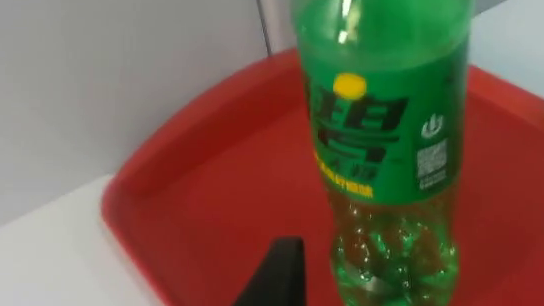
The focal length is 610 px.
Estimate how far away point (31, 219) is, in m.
0.386
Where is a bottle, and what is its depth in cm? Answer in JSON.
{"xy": [382, 4], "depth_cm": 18.8}
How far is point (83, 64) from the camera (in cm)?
35.8
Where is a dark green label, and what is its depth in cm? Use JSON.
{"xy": [387, 126], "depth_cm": 20.4}
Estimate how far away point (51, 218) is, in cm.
38.5
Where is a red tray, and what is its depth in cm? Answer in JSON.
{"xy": [224, 181], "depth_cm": 38.8}
